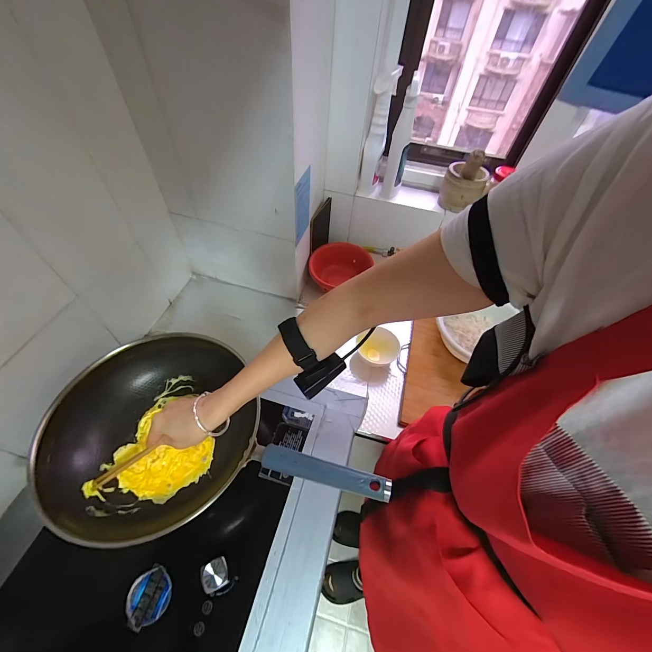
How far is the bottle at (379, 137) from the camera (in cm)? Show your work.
Endpoints: (389, 71), (362, 195)
Physical size ≈ 31.8 cm
Size in the image = √((389 − 362)² + (195 − 71)²) = 127 px
Focal length ≈ 300 px
Depth = focal length × physical size ÷ size in the image = 300 × 31.8 ÷ 127 = 75.1 cm
